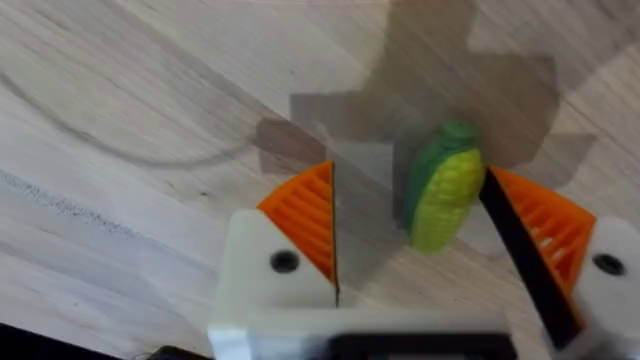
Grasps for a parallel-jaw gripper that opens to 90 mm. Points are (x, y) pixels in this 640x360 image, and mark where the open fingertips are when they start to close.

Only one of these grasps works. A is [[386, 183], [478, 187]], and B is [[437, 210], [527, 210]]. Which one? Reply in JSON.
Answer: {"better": "A", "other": "finger_hits_object"}

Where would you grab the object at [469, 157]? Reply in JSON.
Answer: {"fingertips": [[366, 179], [495, 194]]}

